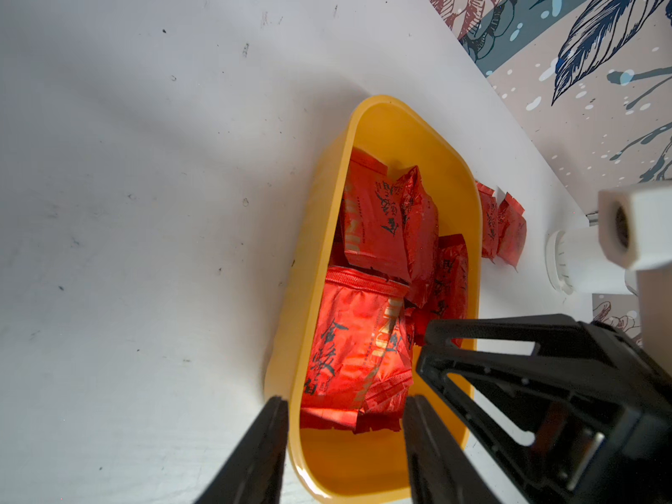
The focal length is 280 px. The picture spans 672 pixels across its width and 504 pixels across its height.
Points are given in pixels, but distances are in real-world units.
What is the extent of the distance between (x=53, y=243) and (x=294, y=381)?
135 millimetres

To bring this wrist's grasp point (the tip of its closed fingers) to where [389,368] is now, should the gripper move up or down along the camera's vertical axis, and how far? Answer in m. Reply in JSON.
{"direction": "down", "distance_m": 0.034}

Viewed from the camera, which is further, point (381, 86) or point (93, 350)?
point (381, 86)

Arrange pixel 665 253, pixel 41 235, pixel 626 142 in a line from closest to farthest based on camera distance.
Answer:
pixel 665 253 → pixel 41 235 → pixel 626 142

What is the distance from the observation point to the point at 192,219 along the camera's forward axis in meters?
0.182

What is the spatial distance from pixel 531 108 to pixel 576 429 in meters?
0.606

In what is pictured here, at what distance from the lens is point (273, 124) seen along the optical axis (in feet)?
0.723

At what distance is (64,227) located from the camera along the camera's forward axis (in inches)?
5.86

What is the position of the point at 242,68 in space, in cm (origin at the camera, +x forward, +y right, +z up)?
(21.1, -6.9, 12.8)

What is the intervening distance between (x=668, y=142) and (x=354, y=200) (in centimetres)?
77.2

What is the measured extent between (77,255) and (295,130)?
0.523ft

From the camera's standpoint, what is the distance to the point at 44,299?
0.468 ft

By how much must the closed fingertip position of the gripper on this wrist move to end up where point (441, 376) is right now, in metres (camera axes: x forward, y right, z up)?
(0.045, 0.048, -0.010)

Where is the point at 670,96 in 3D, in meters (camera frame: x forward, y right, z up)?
(0.463, 0.588, 0.256)

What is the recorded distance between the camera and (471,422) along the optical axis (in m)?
0.135

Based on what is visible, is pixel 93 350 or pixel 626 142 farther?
pixel 626 142

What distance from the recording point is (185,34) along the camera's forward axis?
190 mm

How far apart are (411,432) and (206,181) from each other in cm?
17.6

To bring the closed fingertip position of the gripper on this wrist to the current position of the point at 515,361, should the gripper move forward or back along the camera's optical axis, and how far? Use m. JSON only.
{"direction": "forward", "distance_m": 0.026}

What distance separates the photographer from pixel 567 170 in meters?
0.654

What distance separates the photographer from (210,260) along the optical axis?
0.185 meters

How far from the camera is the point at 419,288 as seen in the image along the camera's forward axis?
228 millimetres

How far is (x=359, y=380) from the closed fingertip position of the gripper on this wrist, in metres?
0.091

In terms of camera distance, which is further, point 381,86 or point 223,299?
point 381,86

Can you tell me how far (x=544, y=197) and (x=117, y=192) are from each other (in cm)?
66.4

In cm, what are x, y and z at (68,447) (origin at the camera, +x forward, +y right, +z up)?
(14.3, -12.8, -8.8)

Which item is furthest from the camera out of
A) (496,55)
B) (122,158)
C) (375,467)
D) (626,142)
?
(626,142)
